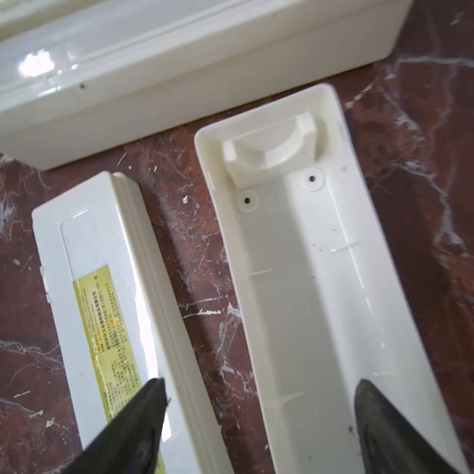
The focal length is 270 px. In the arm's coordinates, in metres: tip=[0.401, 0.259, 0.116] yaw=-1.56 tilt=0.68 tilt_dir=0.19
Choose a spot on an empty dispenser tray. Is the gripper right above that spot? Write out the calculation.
Empty dispenser tray: at (318, 287)
Where the gripper would land: (278, 342)
Gap right in the picture ≈ 0.031 m
Gap up in the picture ≈ 0.038 m
Picture right, in the arm's axes = (cos(yaw), sin(yaw)) = (cos(-1.56), sin(-1.56)) = (0.011, -1.000)
Picture up, in the arm's axes = (-sin(yaw), cos(yaw)) = (1.000, 0.011)
Move = gap right × picture right + gap up × picture up = 0.031 × (0.011, -1.000) + 0.038 × (1.000, 0.011) = (0.038, -0.031) m
Target = tip + move = (0.401, 0.259) + (0.038, -0.031) = (0.439, 0.228) m
Distance to move = √(0.038² + (-0.031)²) = 0.049 m
Lined up (within 0.02 m)? 0.049 ≥ 0.02, so no
